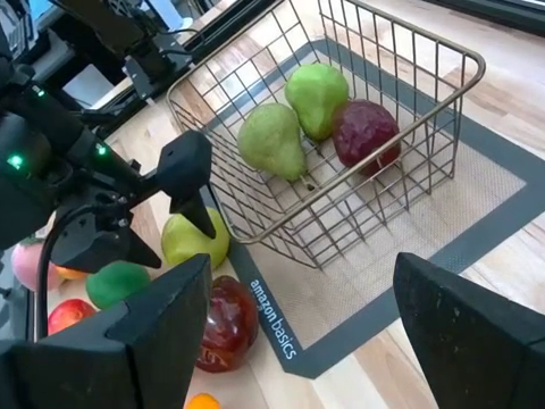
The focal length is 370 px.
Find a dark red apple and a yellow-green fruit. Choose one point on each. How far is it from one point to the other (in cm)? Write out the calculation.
Dark red apple: pixel (232, 324), depth ≈ 30.7 cm
Yellow-green fruit: pixel (186, 242), depth ≈ 39.2 cm
Difference across the image ≈ 8.4 cm
Depth difference = 39.2 − 30.7 = 8.5 cm
Distance = √(difference across the image² + depth difference²) = √(8.4² + 8.5²) = 12.0 cm
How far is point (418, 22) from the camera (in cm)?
49.4
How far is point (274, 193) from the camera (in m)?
0.45
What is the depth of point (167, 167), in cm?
30.0
